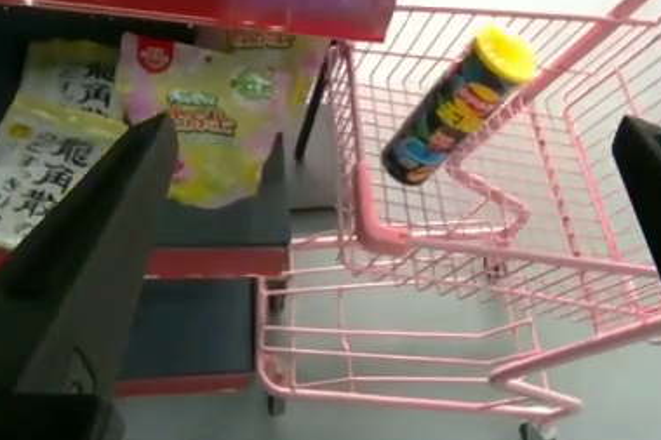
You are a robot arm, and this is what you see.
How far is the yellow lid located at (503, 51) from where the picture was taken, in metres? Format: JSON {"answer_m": 0.526}
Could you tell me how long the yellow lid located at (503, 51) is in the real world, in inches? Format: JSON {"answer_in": 2.6}
